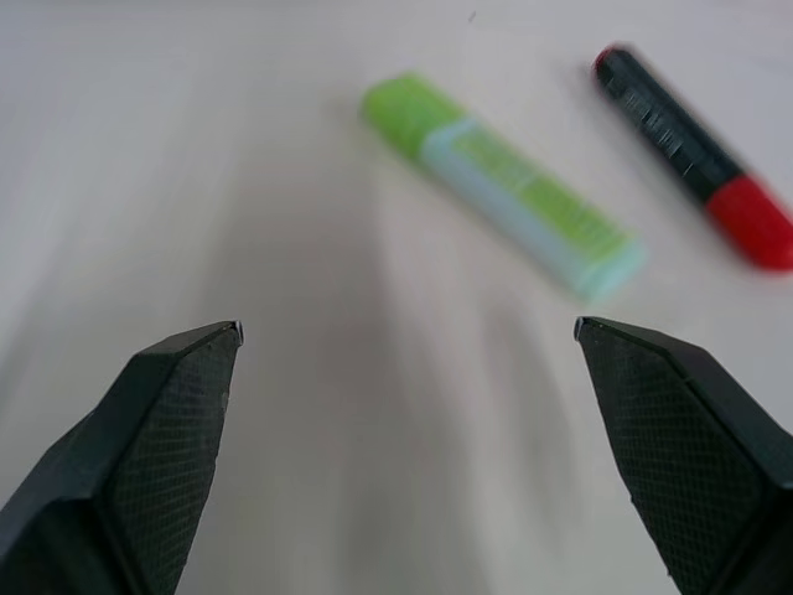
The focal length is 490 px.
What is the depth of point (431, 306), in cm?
14.5
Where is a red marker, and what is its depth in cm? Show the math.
Position in the image: (694, 154)
Edge pixels: (679, 178), (716, 142)
Apparent size = sqrt((716 - 679)^2 + (178 - 142)^2) = 52 px
True size: about 1.8 cm
Distance = focal length * true size / apparent size = 490 * 1.8 / 52 = 17.0 cm
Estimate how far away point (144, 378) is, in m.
0.07
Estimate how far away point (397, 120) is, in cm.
18.3
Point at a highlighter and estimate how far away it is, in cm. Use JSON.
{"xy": [502, 186], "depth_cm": 16.3}
